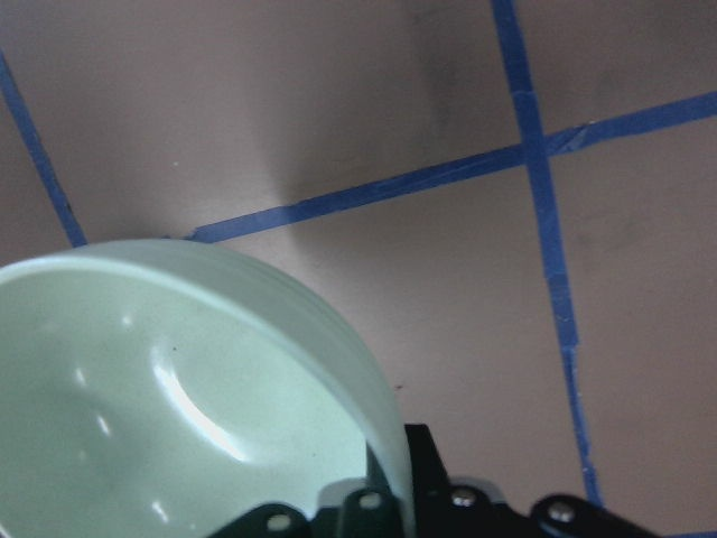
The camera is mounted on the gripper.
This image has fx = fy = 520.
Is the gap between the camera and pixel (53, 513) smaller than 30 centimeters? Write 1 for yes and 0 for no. 1
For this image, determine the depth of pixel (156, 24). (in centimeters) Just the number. 24
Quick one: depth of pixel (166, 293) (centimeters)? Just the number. 17
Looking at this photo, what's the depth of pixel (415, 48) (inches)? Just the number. 9
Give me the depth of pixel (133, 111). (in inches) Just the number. 10
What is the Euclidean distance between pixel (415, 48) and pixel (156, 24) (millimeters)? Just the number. 122
